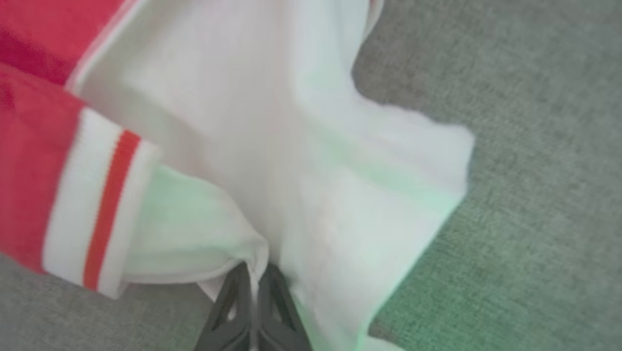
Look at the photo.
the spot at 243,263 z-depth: 9.1 centimetres
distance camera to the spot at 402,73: 9.5 centimetres
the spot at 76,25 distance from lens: 8.7 centimetres
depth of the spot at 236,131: 9.1 centimetres
